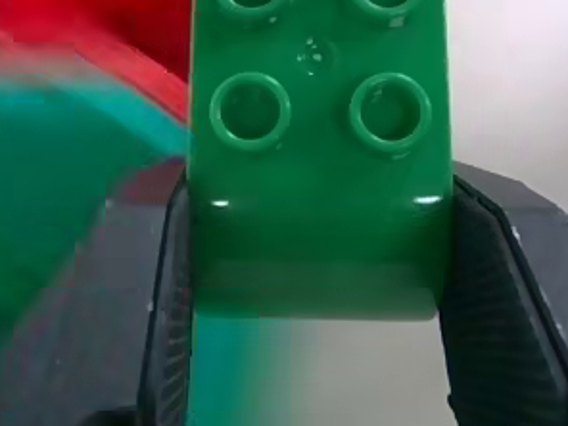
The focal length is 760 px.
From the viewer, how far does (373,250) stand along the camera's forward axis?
86 mm

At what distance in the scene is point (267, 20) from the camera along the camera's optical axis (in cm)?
8.7

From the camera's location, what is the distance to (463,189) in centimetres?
8.6

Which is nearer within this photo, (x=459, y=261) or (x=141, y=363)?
(x=141, y=363)

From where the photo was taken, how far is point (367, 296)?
0.293 feet

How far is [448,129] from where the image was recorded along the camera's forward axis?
0.280ft

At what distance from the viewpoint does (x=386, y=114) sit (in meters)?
0.086

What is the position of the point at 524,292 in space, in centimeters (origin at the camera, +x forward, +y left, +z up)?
(6.7, -2.1, -0.7)

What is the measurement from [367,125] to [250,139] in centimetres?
1.3

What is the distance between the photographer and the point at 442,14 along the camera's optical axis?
0.287 ft

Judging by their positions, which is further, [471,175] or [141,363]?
[471,175]

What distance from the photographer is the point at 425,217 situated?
0.085 meters

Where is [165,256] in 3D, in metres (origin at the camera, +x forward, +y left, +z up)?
(0.071, 0.011, -0.004)

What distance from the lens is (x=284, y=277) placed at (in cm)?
8.9

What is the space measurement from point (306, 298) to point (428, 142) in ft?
0.076

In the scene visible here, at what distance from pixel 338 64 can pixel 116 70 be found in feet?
0.307

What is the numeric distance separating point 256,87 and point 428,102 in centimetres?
2.0

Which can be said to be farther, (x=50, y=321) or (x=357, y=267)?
(x=357, y=267)

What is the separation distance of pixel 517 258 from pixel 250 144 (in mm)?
31

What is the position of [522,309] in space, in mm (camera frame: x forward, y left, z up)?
(66, -20, -8)

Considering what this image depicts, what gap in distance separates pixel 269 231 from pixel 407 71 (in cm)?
2.4
